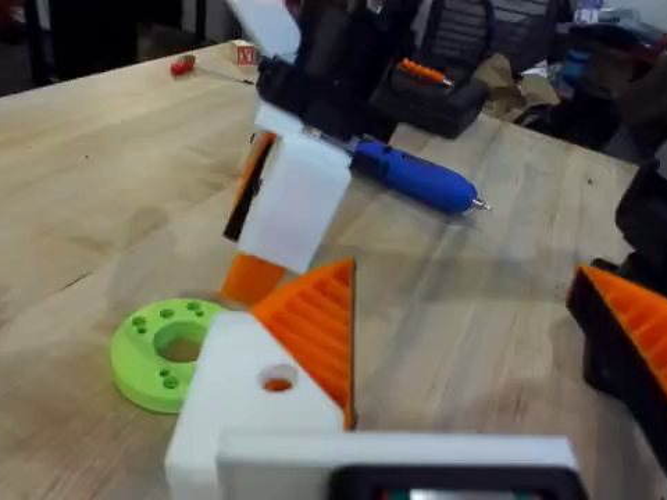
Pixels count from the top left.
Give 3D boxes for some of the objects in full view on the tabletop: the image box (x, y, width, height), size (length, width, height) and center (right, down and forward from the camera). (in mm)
green plastic ring: [110, 299, 114, 115]; [87, 56, 21]; [-115, 68, 336] mm

